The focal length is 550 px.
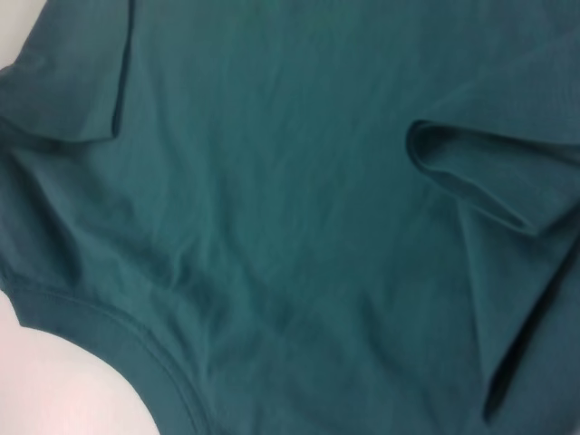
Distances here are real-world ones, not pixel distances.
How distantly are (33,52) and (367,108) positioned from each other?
0.326m

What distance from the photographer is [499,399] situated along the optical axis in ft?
0.666

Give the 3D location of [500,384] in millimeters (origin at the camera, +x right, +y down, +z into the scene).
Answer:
(75, 61, 204)

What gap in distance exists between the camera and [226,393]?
0.896ft

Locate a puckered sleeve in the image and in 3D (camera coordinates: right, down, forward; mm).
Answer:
(490, 172), at (79, -19, 223)

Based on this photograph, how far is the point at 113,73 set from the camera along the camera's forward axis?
397 mm

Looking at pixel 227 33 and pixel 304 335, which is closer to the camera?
pixel 304 335

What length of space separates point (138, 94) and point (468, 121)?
0.773 feet

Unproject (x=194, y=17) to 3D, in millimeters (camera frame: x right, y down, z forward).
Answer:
(-67, -134, 367)

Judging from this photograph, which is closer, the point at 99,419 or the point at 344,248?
the point at 344,248

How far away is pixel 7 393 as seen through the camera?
1.221 ft

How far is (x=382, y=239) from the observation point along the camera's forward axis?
9.72 inches

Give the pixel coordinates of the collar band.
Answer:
(108, 335)

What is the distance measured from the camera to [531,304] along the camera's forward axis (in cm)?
20.3

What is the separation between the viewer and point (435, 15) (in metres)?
0.264

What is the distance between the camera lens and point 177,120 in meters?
0.350

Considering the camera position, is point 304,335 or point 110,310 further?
point 110,310

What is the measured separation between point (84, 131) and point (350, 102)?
0.214m

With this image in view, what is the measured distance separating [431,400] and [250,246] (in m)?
0.120
